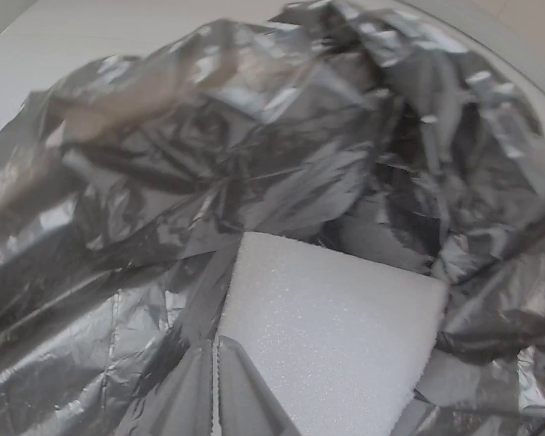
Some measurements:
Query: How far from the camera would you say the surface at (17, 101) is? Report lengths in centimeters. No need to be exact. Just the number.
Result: 30
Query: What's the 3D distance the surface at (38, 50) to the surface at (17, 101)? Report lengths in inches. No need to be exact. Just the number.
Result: 7
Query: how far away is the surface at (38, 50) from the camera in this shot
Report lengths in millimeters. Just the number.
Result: 341
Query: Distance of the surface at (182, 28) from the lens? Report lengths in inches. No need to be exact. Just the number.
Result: 16
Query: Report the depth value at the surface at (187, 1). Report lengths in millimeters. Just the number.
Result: 428
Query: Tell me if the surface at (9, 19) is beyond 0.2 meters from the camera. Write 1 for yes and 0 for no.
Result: 1
